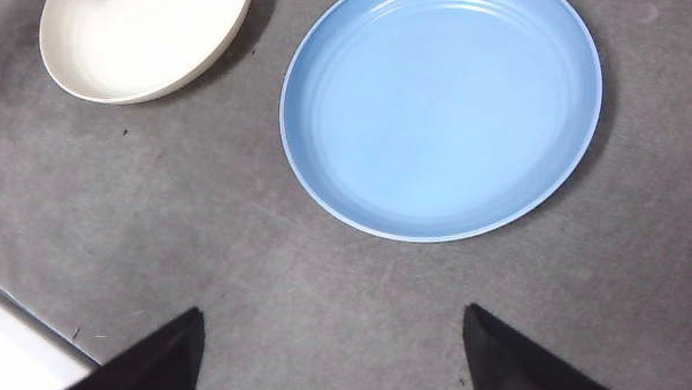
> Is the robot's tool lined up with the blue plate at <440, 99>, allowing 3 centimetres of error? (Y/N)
N
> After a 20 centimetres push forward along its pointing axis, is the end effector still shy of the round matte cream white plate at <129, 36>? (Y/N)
Y
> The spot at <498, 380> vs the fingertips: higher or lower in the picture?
The spot at <498, 380> is lower in the picture.
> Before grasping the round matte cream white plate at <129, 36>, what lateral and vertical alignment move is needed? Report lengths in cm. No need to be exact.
The move is 17 centimetres left and 4 centimetres up.
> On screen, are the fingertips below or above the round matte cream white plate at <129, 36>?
The fingertips appear below the round matte cream white plate at <129, 36> in the image.
